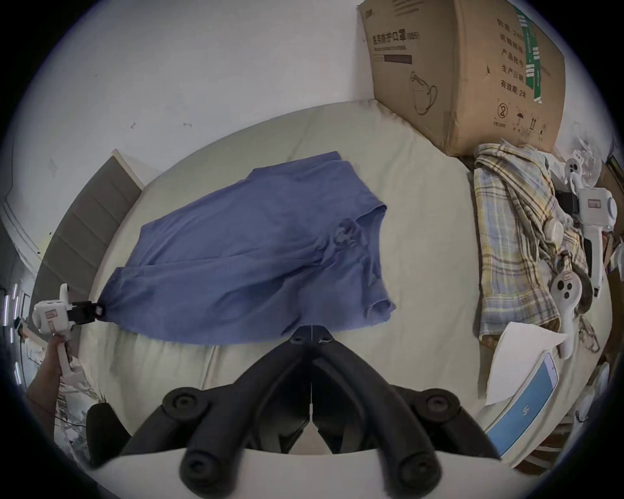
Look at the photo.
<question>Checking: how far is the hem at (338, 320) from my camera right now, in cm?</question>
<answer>Depth: 18.8 centimeters.</answer>
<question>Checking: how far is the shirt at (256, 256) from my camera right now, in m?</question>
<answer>0.250 meters from the camera.</answer>
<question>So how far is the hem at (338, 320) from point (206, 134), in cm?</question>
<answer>I get 104.8 centimeters.</answer>
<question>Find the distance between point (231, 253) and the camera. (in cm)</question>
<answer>27.2 centimeters or so.</answer>
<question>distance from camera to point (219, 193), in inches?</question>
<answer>It's roughly 15.3 inches from the lens.</answer>
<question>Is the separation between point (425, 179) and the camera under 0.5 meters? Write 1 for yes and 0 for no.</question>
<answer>1</answer>
